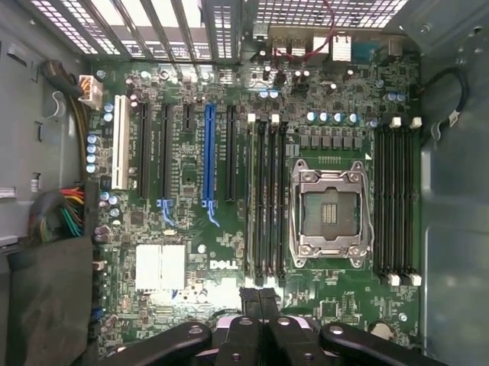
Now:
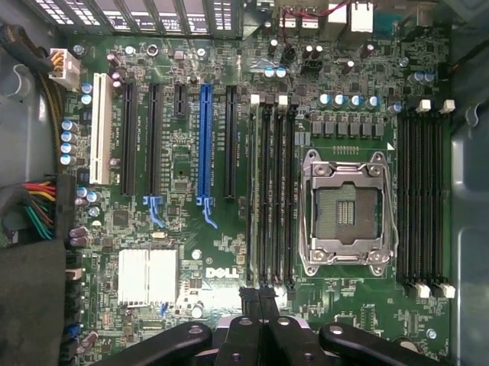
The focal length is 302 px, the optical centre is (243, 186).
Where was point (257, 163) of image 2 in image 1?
[253, 171]
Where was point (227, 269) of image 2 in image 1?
[228, 261]
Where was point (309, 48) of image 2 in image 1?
[297, 73]
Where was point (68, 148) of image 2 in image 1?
[93, 158]
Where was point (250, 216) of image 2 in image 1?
[247, 216]
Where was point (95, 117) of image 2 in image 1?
[116, 132]
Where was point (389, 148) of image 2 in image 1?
[367, 158]
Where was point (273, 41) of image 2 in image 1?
[267, 67]
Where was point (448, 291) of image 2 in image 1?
[415, 280]
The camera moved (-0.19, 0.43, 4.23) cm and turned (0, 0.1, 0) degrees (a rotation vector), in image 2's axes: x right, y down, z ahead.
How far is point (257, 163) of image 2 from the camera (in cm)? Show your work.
Same point in image 1: (253, 171)
Lens distortion: small
Without the rotation = (253, 171) rotated by (0, -0.1, 0) degrees = (252, 171)
Parallax in y = 171 - 163 = 8 px, too small to triangulate
Depth ≈ 24.7 cm
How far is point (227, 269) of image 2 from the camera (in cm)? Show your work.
Same point in image 1: (228, 261)
Lens distortion: small
Without the rotation = (228, 261) rotated by (0, -0.1, 0) degrees = (227, 261)
Parallax in y = 261 - 269 = -8 px, too small to triangulate
Depth ≈ 24.4 cm
